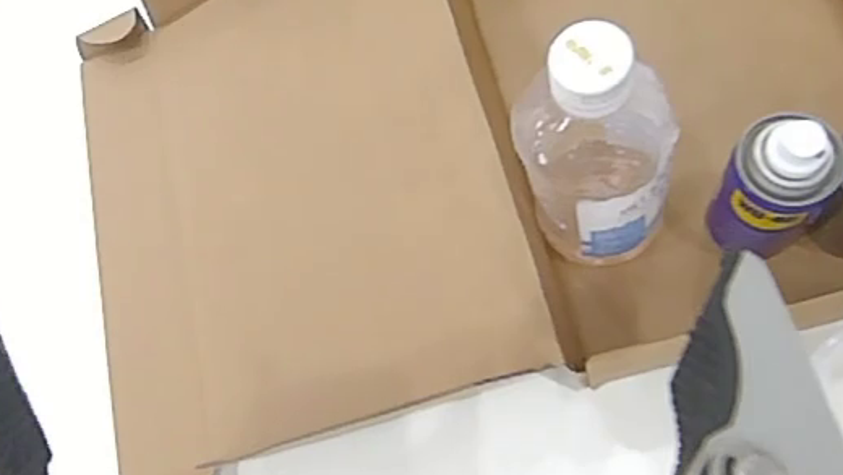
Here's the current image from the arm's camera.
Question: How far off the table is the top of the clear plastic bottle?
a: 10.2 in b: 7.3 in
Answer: b: 7.3 in

